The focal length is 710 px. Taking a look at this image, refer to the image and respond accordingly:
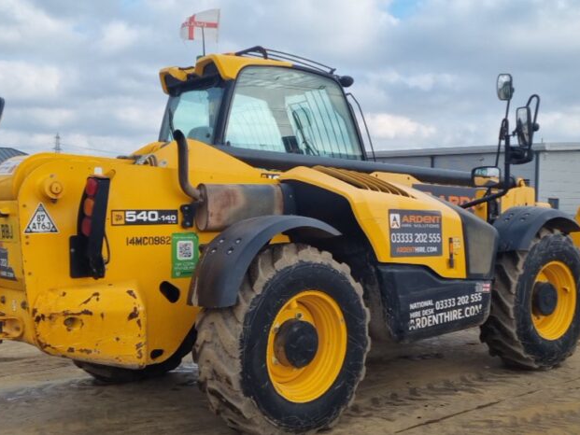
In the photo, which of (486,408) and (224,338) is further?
(486,408)

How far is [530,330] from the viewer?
5328 millimetres

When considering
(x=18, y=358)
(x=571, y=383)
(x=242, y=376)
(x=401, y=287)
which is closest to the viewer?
(x=242, y=376)

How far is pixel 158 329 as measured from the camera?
396 cm

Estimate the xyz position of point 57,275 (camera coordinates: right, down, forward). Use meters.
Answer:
(-1.18, 0.30, 3.63)

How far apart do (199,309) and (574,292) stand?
3336 mm

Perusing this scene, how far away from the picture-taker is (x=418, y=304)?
176 inches

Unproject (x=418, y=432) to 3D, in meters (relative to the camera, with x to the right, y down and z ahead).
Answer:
(0.73, 1.23, 4.02)

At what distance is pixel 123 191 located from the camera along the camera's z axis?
3.80 metres

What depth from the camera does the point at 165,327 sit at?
3996 millimetres

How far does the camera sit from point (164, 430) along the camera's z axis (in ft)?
13.4

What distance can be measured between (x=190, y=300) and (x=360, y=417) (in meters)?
1.38

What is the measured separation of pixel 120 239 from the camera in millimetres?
3796

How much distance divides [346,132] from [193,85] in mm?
1179

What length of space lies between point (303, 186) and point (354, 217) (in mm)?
378

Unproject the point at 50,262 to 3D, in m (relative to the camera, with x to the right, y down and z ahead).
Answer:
(-1.21, 0.23, 3.61)

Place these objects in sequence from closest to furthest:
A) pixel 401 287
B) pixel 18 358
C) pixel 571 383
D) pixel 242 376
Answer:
1. pixel 242 376
2. pixel 401 287
3. pixel 571 383
4. pixel 18 358

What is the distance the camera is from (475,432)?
4.05 metres

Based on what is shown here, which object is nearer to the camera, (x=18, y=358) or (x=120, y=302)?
(x=120, y=302)

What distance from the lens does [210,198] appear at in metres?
4.02

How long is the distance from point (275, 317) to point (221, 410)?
54cm

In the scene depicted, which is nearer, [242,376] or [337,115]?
[242,376]

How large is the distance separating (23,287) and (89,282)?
32 cm
